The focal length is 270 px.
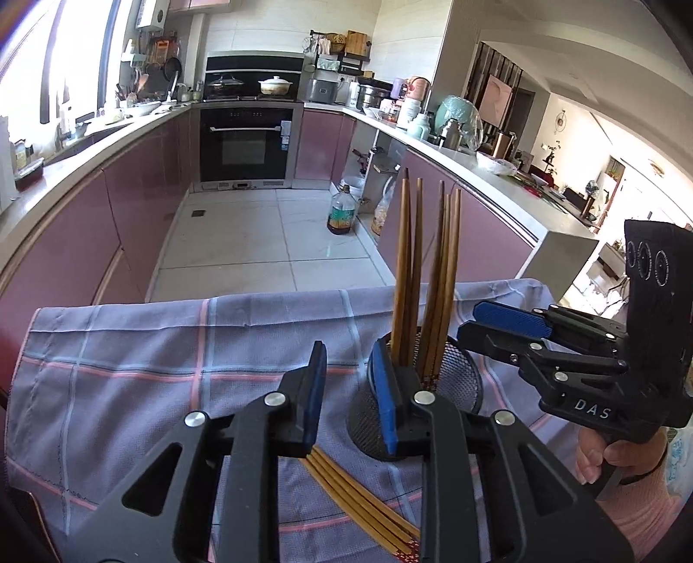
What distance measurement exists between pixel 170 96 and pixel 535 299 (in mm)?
2326

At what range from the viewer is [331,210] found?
5.707 feet

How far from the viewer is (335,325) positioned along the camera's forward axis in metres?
0.30

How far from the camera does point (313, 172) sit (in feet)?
7.18

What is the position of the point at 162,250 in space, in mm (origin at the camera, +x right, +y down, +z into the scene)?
(-1083, -173, 1267)

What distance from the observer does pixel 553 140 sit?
303.5 cm

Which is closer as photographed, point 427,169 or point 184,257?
point 427,169

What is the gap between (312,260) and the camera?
154.8 cm

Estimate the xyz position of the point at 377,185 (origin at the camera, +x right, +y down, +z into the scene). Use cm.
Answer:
(19.0, -62.0, 167.4)

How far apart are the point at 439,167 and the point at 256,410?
42.99 inches

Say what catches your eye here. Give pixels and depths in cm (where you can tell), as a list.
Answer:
- oil bottle [342,212]: 171.5 cm
- cup [451,390]
- checked cloth [152,368]: 19.9 cm

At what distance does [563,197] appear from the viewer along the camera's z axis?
168.7 centimetres

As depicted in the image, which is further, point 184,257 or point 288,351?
point 184,257

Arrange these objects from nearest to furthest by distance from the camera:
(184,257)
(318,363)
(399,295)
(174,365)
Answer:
(318,363)
(399,295)
(174,365)
(184,257)

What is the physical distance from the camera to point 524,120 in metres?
2.98

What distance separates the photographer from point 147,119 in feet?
2.88

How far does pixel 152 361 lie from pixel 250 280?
3.848 ft

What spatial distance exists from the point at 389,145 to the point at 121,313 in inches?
61.45
